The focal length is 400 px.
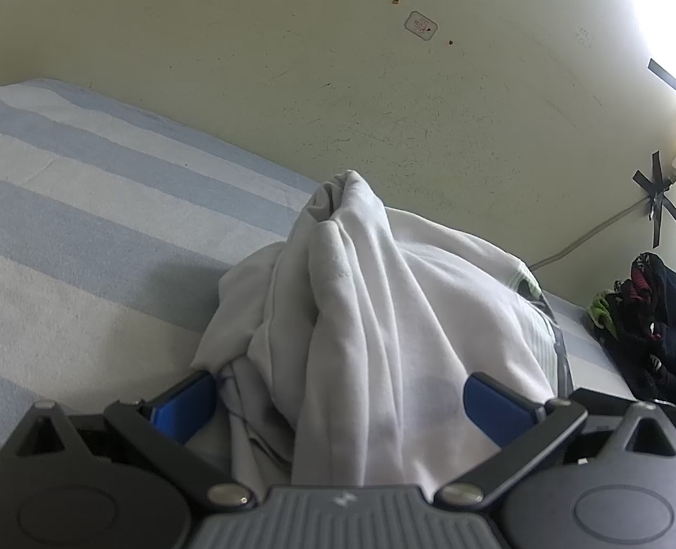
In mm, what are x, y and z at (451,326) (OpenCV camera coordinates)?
(47, 22, 157)

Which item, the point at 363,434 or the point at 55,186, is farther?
the point at 55,186

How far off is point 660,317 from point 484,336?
0.47 meters

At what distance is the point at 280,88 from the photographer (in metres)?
0.37

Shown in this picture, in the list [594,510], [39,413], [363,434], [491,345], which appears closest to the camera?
[594,510]

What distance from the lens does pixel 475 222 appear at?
0.49 metres

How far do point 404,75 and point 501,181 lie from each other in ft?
0.60

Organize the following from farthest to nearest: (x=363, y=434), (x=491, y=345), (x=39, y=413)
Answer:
(x=491, y=345) > (x=363, y=434) > (x=39, y=413)

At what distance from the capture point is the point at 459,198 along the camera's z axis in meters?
0.47

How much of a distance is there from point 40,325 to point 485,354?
0.19 meters

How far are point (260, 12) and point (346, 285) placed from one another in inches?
13.36

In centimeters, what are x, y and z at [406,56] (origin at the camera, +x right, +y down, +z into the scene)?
(7.1, -22.9, 36.3)

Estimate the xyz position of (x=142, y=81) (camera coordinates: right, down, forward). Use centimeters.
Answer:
(-20.7, -20.5, 34.4)

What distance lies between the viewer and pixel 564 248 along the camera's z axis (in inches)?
20.67

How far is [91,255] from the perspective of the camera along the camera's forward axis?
0.593ft

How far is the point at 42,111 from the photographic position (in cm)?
26.6

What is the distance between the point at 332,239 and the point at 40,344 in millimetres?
129

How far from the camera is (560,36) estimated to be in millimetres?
349

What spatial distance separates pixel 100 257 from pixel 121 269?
15 mm

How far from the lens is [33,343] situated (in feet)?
0.41

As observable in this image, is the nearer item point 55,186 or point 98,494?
point 98,494

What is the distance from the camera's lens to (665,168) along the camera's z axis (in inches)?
17.88

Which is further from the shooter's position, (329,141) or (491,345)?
(329,141)
